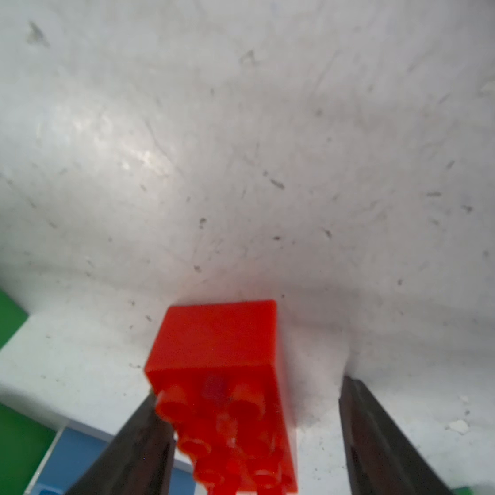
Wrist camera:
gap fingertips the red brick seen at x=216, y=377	34 millimetres
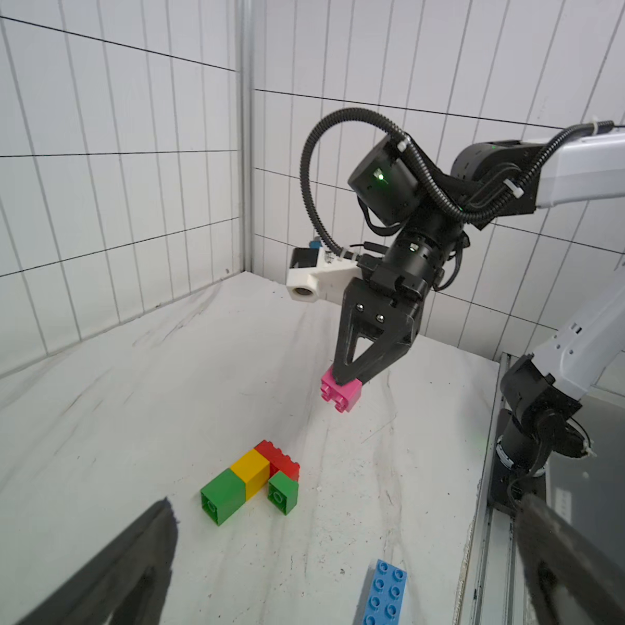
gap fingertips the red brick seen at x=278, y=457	370 millimetres
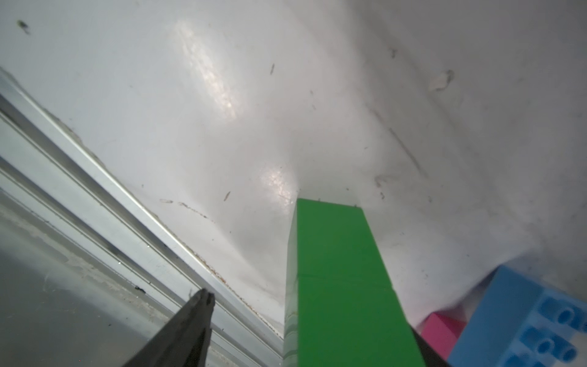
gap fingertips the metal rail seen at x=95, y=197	108 millimetres
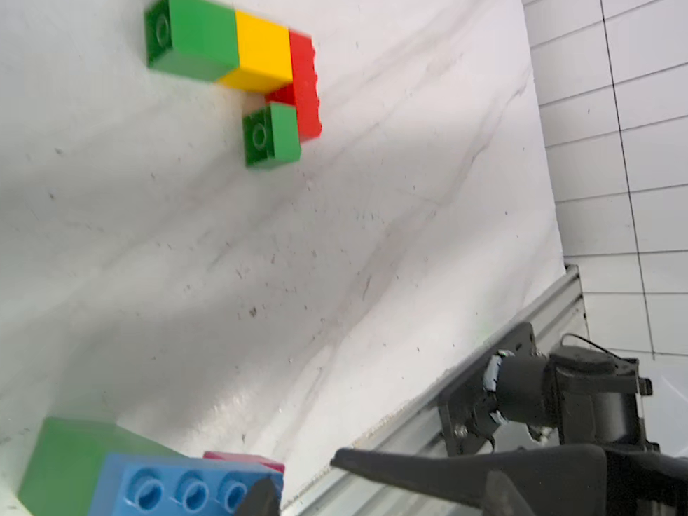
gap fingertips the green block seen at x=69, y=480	144 millimetres
